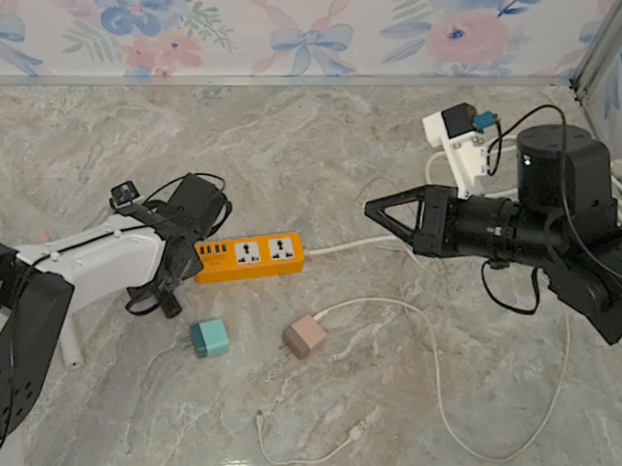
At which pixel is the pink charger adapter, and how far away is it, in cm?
(300, 338), 90.3 cm
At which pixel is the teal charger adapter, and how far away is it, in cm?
(210, 337), 90.6 cm
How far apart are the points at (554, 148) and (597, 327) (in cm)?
14.3
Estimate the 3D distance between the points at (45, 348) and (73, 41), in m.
0.80
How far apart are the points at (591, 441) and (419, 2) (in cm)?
68.7
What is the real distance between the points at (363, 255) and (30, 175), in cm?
53.6
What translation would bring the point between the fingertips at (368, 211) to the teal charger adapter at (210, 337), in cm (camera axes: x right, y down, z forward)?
-16.9, 18.4, 18.6
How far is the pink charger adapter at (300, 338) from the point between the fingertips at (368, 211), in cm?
26.4
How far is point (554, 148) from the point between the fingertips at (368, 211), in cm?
21.2
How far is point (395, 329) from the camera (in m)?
0.94
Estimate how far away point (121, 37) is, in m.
1.20
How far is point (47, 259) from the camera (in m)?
0.55
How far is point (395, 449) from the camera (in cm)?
84.3
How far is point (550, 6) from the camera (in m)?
1.15
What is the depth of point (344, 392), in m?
0.89
